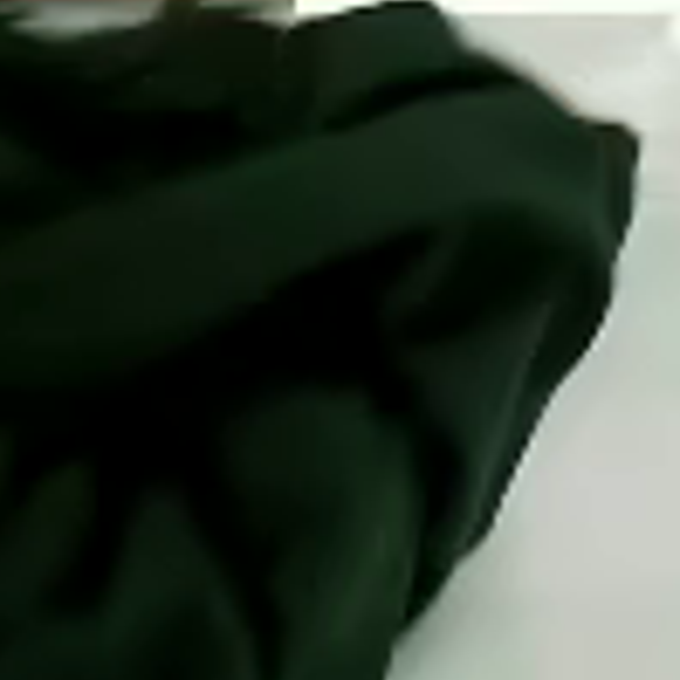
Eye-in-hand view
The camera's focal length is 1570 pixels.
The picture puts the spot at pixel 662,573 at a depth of 13.4in.
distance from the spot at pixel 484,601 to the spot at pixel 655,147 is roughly 4.7in
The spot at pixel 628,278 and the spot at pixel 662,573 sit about 2.8in from each other.
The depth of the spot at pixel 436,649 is 13.0in.
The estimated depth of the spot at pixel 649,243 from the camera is 14.7in.
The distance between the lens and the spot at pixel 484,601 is 13.2in.
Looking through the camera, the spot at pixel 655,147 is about 15.1in away.
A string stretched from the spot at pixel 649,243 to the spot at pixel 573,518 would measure 2.8in.
